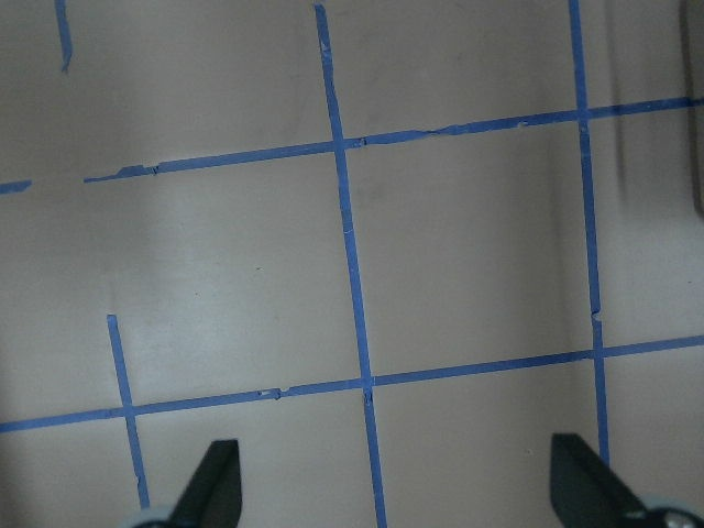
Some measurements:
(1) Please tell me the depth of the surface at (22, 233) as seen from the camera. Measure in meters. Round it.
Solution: That's 0.51m.
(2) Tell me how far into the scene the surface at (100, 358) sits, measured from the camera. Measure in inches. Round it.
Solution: Roughly 21in.
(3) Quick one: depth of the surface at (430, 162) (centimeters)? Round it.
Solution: Close to 50cm.
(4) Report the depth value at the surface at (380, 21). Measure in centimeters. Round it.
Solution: Estimated at 48cm.
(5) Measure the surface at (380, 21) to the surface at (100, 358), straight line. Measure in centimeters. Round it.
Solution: That's roughly 43cm.
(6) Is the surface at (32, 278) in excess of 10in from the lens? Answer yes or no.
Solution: Yes
